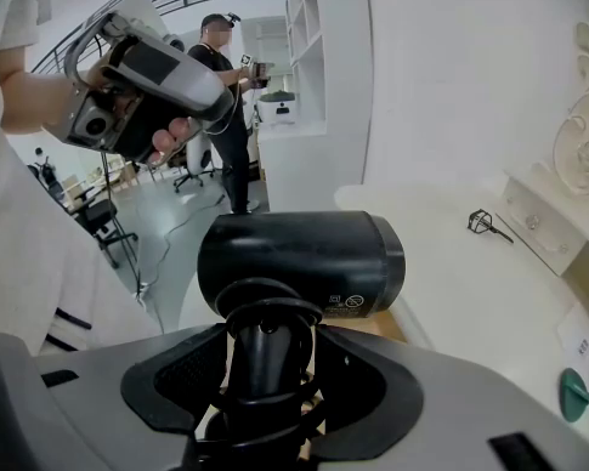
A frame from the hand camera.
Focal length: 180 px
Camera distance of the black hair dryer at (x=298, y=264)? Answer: 101 millimetres.
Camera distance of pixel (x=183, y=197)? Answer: 2320 millimetres.
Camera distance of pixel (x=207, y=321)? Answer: 174 millimetres.
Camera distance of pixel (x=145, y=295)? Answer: 1079 millimetres.
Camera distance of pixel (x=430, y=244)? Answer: 214 millimetres.
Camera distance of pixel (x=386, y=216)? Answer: 267 millimetres.
